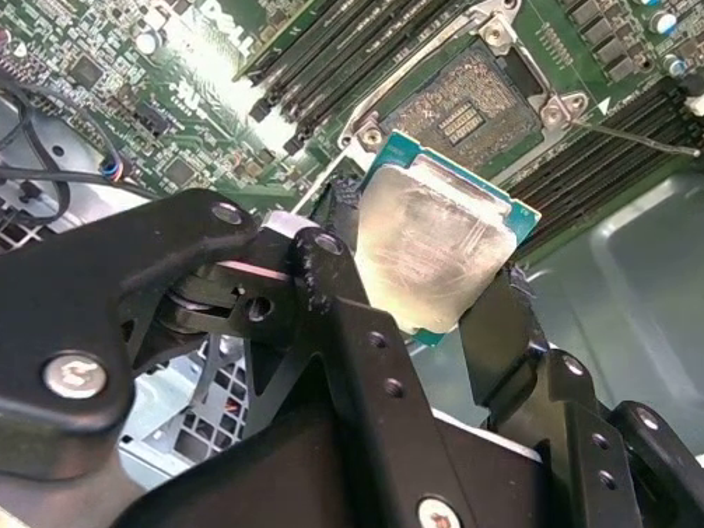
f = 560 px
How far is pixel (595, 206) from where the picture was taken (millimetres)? 279mm
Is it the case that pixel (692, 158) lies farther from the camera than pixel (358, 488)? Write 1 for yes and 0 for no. 1
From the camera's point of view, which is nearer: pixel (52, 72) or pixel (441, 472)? pixel (441, 472)
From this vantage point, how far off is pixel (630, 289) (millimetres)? 246mm
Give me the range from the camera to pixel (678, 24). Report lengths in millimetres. 232mm
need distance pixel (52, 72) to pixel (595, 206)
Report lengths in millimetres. 268mm
